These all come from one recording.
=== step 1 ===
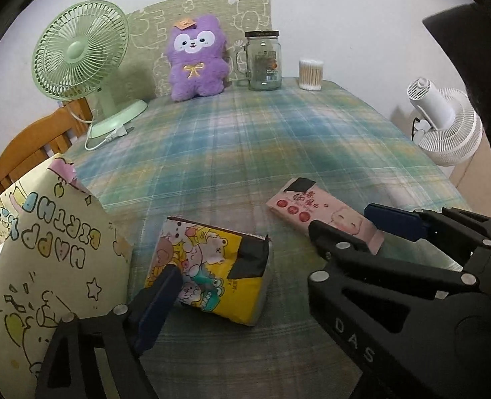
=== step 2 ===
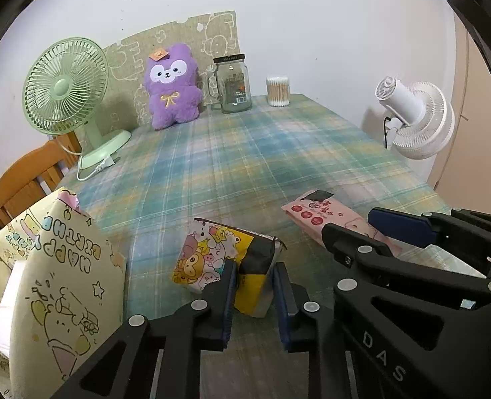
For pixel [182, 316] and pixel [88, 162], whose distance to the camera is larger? pixel [88, 162]
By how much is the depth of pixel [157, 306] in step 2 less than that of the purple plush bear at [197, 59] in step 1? 21.9 centimeters
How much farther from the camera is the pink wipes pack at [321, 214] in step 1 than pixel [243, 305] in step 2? 3.3 centimeters
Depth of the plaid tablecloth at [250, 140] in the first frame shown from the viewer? 24.8 centimeters
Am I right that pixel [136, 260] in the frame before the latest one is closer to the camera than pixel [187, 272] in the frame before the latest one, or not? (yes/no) no
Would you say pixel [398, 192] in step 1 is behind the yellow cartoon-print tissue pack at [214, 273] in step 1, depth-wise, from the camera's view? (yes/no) yes
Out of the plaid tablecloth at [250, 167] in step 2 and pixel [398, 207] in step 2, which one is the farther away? the plaid tablecloth at [250, 167] in step 2
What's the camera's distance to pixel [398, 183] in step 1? 17.5 centimeters
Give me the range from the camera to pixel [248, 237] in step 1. 11.3 centimeters
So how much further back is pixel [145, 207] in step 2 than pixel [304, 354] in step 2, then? 13.3 centimeters
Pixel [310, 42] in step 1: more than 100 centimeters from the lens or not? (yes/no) no
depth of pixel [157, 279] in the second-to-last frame 8.8 centimeters
